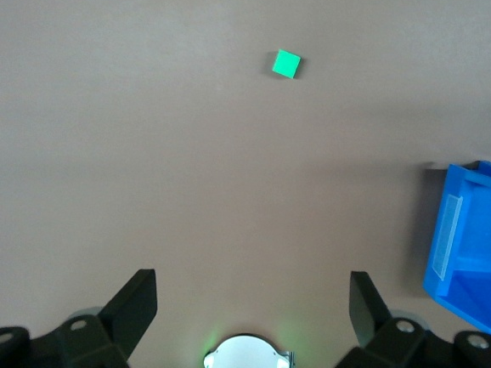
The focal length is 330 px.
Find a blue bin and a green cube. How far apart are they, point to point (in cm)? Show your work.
Blue bin: at (484, 274), depth ≈ 62.0 cm
Green cube: at (285, 65), depth ≈ 53.6 cm
Offset in the image plane ≈ 53.1 cm
Depth offset = 62.0 − 53.6 = 8.4 cm
Straight-line distance = √(offset in the image plane² + depth offset²) = √(53.1² + 8.4²) = 53.8 cm
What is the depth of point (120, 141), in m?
0.601
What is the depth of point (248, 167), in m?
0.599
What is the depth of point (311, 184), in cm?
60.0
